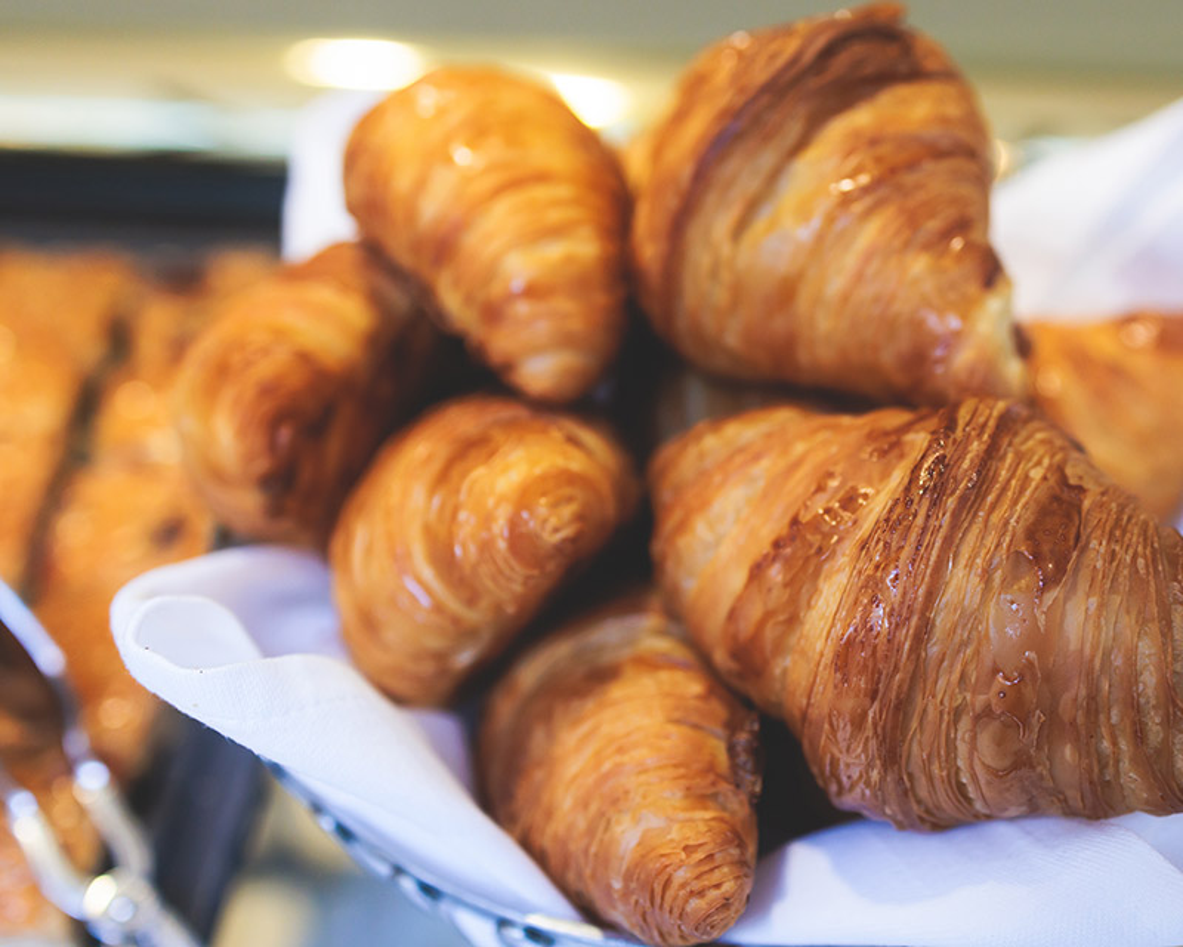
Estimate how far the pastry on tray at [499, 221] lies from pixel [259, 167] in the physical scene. 214 mm.
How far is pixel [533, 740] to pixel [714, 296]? 115 mm.
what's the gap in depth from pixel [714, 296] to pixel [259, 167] 184 mm.
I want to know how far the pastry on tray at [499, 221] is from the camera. 379 mm.
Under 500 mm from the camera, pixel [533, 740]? Yes.
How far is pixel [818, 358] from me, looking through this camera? 377 mm.
